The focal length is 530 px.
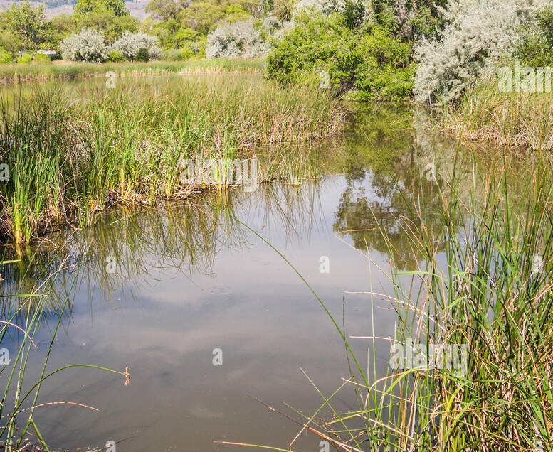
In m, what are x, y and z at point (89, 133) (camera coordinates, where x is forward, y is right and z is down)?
(6.14, -2.26, -1.11)

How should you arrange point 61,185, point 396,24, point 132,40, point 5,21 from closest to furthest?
point 61,185
point 396,24
point 132,40
point 5,21

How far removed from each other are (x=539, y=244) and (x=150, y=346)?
7.14ft

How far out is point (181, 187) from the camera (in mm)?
6504

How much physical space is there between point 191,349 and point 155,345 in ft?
0.73

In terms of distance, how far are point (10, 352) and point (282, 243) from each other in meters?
2.57

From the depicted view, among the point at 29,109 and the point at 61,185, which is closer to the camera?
the point at 61,185

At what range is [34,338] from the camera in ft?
10.3

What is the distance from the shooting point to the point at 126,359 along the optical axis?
2.99 m

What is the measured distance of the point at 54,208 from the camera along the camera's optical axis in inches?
203

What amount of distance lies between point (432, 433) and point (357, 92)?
12687 millimetres

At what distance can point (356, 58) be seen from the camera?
1368 cm

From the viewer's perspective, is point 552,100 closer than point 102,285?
No

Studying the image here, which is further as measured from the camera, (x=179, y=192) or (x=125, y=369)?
(x=179, y=192)

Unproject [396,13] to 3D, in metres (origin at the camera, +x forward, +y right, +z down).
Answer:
(16.73, 3.69, -6.64)

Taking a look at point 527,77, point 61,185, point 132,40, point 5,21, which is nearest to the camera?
point 61,185

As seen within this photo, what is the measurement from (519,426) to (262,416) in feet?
3.85

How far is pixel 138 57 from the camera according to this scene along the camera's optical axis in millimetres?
36208

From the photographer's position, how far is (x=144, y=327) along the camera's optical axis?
3.37 metres

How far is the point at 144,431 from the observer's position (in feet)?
7.89

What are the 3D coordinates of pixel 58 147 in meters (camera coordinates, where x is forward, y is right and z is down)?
(5.36, -2.31, -0.83)

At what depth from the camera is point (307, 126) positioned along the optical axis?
34.4 ft

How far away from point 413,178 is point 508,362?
576 cm
